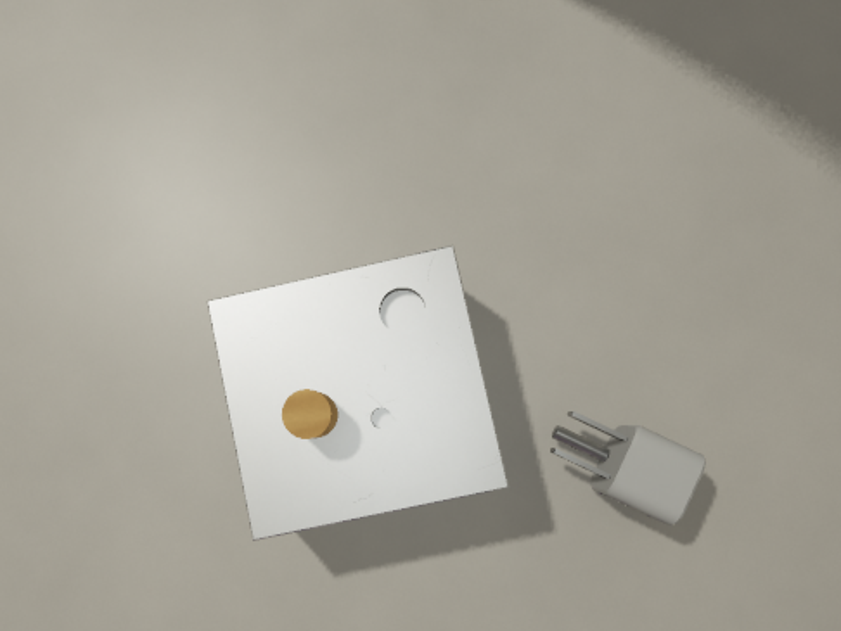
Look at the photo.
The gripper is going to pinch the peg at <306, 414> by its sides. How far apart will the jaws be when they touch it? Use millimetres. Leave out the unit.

13

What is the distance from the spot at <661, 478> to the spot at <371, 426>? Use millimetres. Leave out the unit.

88

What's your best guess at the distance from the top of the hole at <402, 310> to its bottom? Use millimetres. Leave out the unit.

4

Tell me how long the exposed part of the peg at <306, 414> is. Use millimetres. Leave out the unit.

16

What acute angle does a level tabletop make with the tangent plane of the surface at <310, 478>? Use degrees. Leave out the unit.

0

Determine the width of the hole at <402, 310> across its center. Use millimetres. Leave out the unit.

13

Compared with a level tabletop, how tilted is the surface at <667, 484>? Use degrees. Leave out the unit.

0

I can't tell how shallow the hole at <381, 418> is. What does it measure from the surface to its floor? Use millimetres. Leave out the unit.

5

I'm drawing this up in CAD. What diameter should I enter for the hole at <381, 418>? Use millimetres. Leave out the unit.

6

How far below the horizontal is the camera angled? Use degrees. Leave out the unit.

81

